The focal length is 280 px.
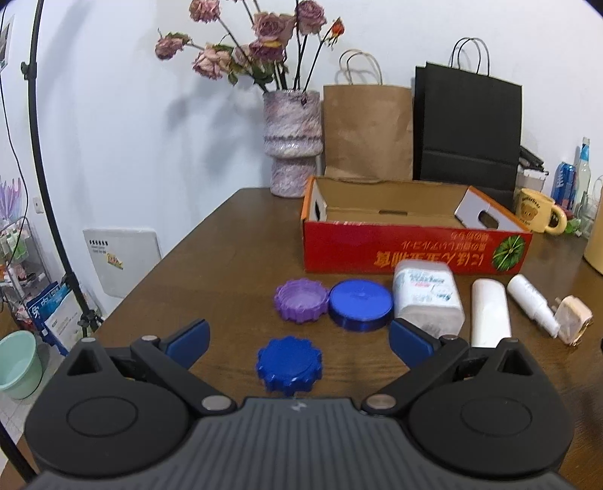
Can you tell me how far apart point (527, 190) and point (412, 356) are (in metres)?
0.657

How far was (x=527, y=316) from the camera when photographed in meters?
0.251

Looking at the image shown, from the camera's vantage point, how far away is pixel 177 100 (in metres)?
0.661

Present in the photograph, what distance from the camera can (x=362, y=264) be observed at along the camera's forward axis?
0.341m

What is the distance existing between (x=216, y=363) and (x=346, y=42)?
0.702 metres

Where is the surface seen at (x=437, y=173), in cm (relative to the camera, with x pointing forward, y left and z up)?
(54.8, -30.1, 17.0)

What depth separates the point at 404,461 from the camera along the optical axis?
0.039 m

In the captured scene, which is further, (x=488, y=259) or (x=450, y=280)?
(x=488, y=259)

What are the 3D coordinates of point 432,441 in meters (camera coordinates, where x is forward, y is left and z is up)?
(0.043, -0.027, -0.039)

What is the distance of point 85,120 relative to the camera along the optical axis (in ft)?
2.331

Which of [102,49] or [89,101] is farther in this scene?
[89,101]

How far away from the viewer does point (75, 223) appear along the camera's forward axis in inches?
36.81

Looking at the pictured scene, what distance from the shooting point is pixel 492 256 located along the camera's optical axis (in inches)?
12.53

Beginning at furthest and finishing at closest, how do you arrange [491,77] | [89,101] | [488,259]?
[89,101]
[491,77]
[488,259]

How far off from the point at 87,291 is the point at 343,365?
55.57 inches

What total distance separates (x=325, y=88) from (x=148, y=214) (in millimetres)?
685

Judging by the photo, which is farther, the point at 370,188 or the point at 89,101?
the point at 89,101

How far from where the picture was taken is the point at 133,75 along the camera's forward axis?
62.8 centimetres

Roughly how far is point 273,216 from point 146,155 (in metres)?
0.536

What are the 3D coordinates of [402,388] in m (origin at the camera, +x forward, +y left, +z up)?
(0.065, -0.027, -0.037)

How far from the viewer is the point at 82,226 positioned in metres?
0.935

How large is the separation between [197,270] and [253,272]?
0.080m

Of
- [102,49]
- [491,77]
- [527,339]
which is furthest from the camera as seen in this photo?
[102,49]
